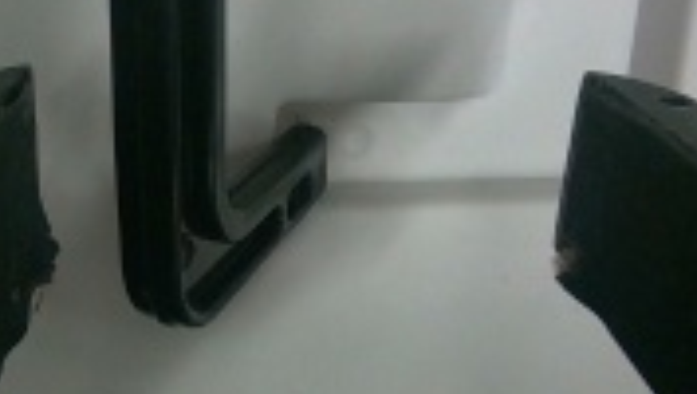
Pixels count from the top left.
Give the 3D distance separating the spot at <687, 147> and the spot at <549, 372>.
0.082m.
Give the 3D distance separating the spot at <238, 254> and the spot at <533, 155>.
0.060m.
Give the 3D distance separating the spot at <553, 21> and the spot at <533, 206>.
0.031m.
From the camera, how far is the spot at <533, 155>?
0.146m.
depth from camera for the spot at <533, 206>
0.148m.
The spot at <549, 372> — depth?
0.160m.
From the camera, how far is the spot at <687, 147>?
0.087m.
Say the depth of the spot at <553, 21>.
0.138m.
